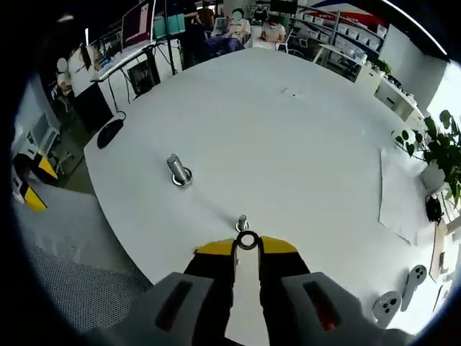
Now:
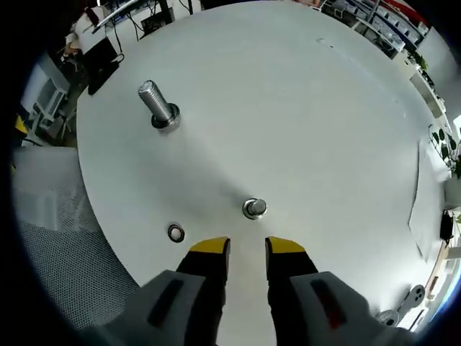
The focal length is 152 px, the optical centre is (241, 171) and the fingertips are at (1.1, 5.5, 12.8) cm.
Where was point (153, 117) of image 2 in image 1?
[173, 176]
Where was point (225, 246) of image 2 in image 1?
[233, 248]
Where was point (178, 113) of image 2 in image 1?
[191, 175]
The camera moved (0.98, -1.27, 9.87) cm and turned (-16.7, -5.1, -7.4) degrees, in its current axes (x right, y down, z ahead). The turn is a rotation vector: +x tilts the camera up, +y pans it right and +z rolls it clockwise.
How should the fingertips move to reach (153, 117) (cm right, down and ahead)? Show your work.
Same point in image 1: (173, 176)
Lens distortion: too large to triangulate
Depth by eye ≈ 14.9 cm
Right of the camera ≈ -10.5 cm
Down from the camera ≈ -6.4 cm
From the fingertips = (right, down, depth) − fingertips = (-10.5, -6.4, 14.9) − (1.1, 5.5, 12.8) = (-11.6, -11.9, 2.1) cm
Is that point where the fingertips would close? no
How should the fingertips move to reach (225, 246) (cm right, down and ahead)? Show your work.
Same point in image 1: (233, 248)
Lens distortion: small
Without the rotation = (233, 248) rotated by (16.7, 5.1, 7.4) degrees = (240, 198)
Parallax in y = 198 − 246 = -48 px
Pixels from centre = 198 − 171 = 27 px
Depth = (focal length × move down − pixels from centre × move ahead) ÷ parallax = (152 × (-1.27) − 27 × 9.87) ÷ (-48) = (-193.04 − 266.49) ÷ (-48) = -459.53 ÷ (-48) = 9.6 cm
Right of the camera ≈ -1.1 cm
Down from the camera ≈ 5.2 cm
From the fingertips = (right, down, depth) − fingertips = (-1.1, 5.2, 9.6) − (1.1, 5.5, 12.8) = (-2.2, -0.3, -3.2) cm
Is that point where the fingertips would close? maybe
